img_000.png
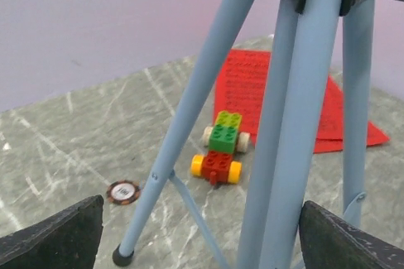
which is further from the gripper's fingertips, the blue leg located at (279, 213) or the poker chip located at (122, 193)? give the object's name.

the poker chip

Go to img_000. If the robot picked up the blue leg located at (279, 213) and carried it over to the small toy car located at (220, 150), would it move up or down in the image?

up

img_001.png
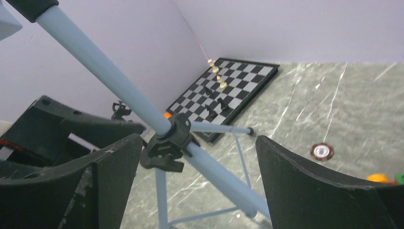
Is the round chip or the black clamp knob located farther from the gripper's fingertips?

the round chip

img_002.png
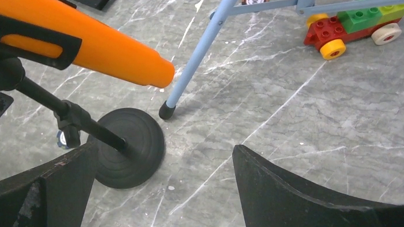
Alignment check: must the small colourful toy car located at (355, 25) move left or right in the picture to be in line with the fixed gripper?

left

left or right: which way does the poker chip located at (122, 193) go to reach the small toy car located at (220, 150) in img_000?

right

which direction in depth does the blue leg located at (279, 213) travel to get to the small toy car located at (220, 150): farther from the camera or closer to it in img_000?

farther

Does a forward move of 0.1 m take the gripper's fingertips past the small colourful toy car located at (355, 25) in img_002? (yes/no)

no

